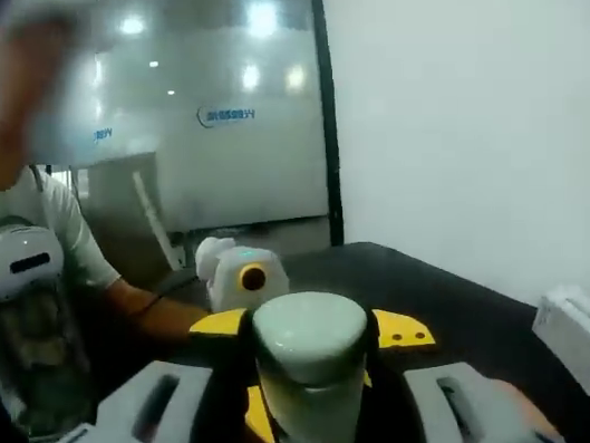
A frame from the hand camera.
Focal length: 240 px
What is the depth value of pixel (321, 124)? (Unit: meters)
0.957 m.
Estimate the distance between the camera and the lid located at (309, 338). (Unit: meters)
0.085 m.
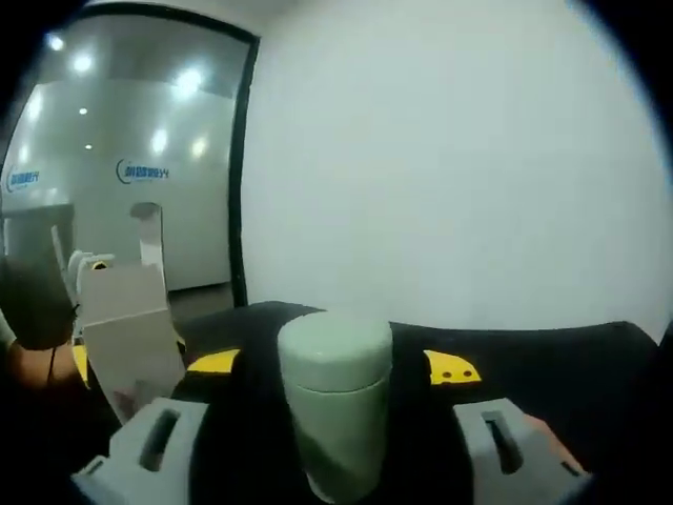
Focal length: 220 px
What is the depth value of pixel (226, 104)? (Unit: meters)
0.825 m.
Estimate the distance between the camera and pixel (179, 152). (Unit: meters)
0.685 m.
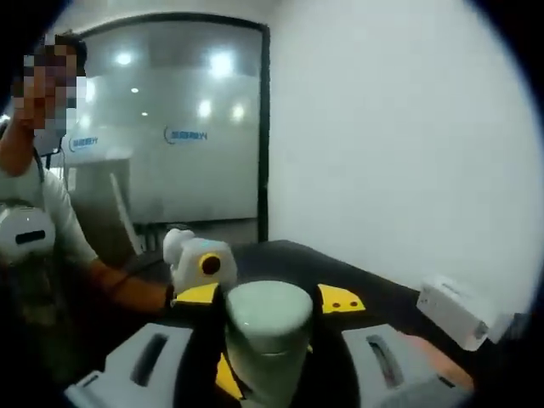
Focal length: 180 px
What is the depth value of the lid located at (268, 314)? (Unit: meters)
0.079 m.
Estimate the distance between the camera and pixel (254, 51). (Unit: meters)
0.902 m.
